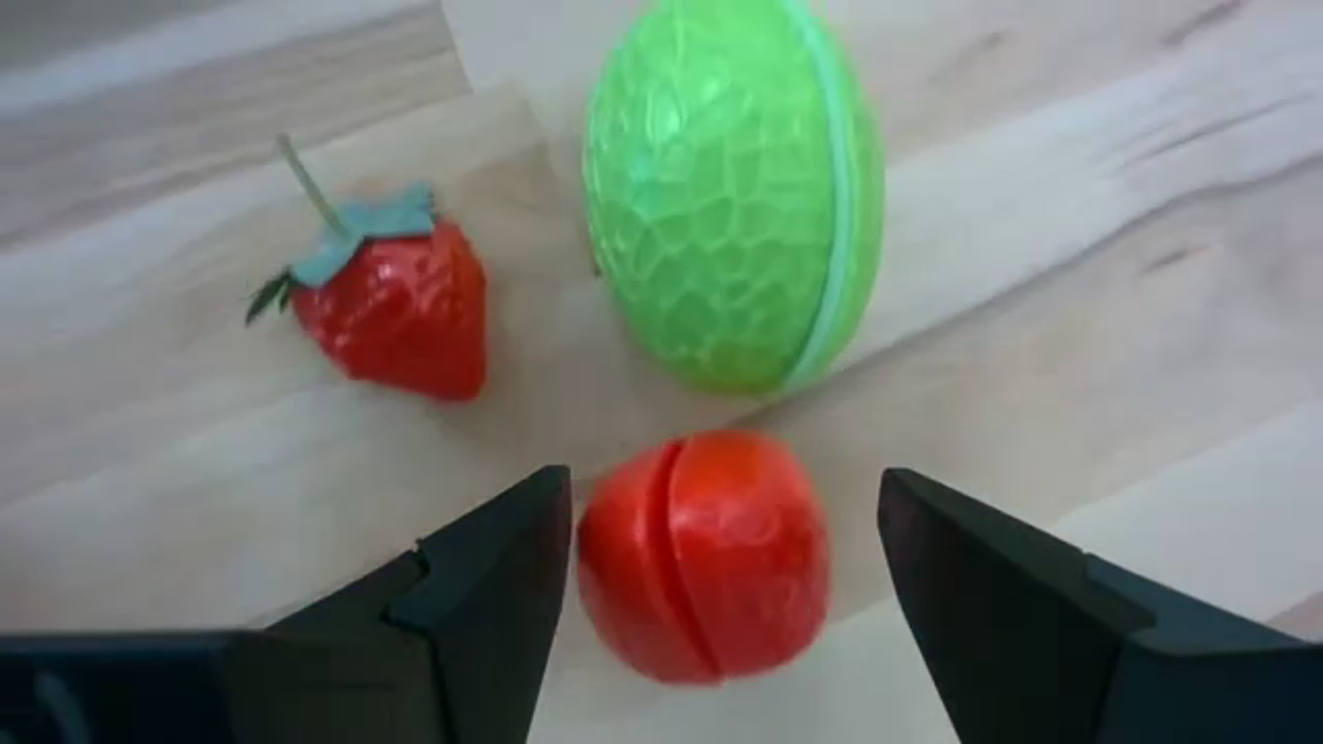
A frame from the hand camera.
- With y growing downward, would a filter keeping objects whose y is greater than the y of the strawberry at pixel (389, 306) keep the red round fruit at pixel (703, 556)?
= yes
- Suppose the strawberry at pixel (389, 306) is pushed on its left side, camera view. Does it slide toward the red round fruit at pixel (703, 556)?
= yes
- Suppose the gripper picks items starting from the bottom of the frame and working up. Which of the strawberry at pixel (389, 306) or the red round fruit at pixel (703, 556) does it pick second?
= the strawberry
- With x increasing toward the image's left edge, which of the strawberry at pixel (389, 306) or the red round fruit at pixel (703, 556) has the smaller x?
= the red round fruit
